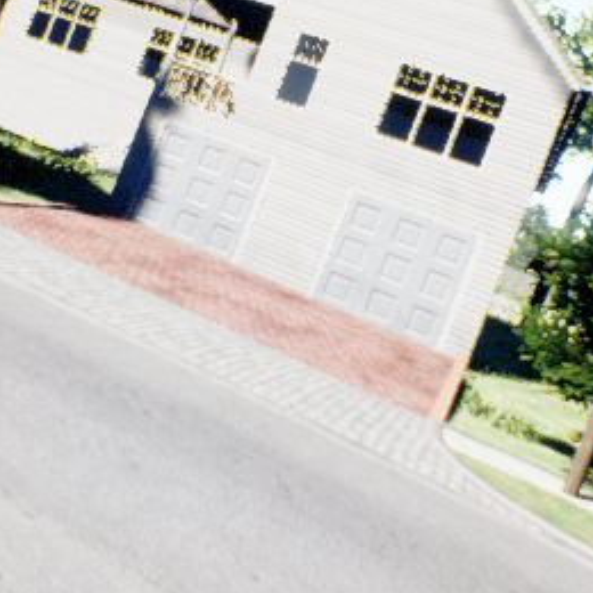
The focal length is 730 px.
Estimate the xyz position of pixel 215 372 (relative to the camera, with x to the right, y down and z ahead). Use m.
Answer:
(-0.98, 0.87, 9.05)

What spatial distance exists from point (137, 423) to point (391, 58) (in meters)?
13.8

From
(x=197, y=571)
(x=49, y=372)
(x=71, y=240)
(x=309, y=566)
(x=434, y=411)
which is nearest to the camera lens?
(x=197, y=571)

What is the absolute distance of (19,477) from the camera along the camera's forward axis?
463cm

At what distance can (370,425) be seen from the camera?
9.55 metres

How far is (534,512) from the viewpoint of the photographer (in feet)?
27.6

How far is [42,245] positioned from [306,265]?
6937 mm

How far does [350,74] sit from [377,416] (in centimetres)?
1062

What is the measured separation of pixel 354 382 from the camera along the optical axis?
12.2m

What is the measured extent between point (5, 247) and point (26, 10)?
18.8 meters

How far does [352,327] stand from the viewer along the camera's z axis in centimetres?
1653

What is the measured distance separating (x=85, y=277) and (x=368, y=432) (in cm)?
529

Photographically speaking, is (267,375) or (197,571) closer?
(197,571)

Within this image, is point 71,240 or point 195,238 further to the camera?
point 195,238

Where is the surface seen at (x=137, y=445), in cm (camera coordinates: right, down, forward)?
(-123, 112, 587)

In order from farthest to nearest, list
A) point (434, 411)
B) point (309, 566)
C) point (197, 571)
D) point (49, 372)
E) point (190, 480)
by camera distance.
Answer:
point (434, 411), point (49, 372), point (190, 480), point (309, 566), point (197, 571)

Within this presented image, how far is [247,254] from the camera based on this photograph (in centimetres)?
1863

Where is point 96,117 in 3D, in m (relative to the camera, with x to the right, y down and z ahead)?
(-7.12, -6.47, 25.35)

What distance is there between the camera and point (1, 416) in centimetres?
538

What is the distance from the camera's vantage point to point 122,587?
3.98 meters

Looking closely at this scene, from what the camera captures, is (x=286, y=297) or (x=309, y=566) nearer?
(x=309, y=566)

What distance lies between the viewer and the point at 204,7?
24.8 m

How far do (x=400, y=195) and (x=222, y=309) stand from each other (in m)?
6.15
